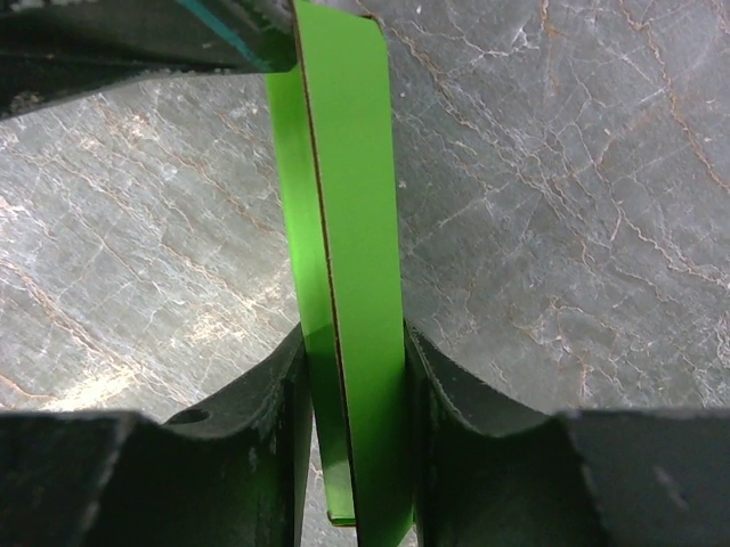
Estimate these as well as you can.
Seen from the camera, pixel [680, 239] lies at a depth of 18.9 centimeters.
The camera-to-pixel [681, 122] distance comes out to 17.4 centimeters.
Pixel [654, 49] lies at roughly 16.5 centimeters from the camera.
